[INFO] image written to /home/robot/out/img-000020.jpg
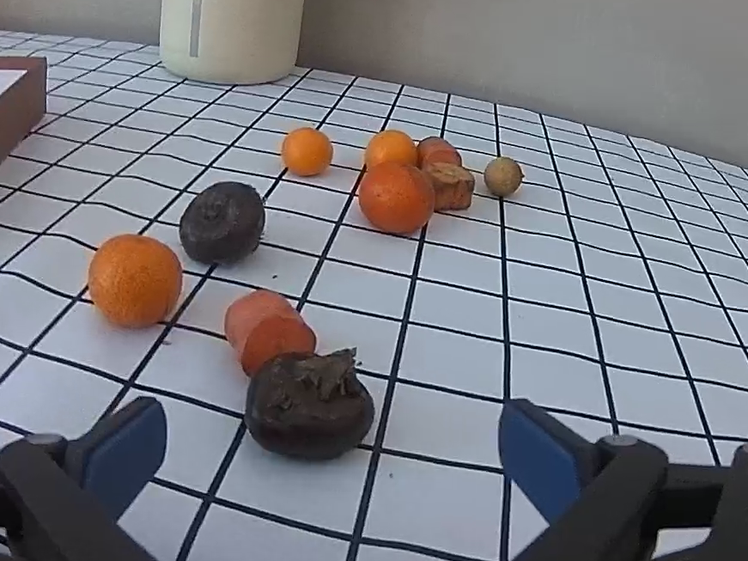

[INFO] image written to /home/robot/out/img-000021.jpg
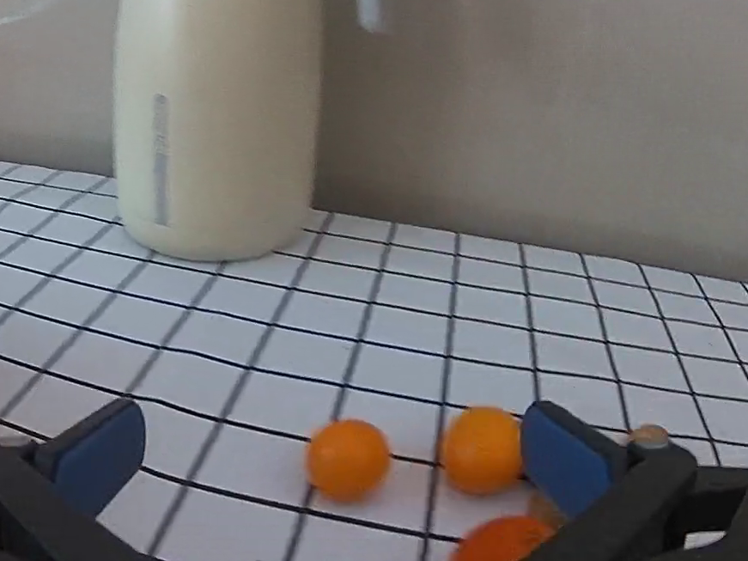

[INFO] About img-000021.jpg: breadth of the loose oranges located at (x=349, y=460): 0.032 meters.
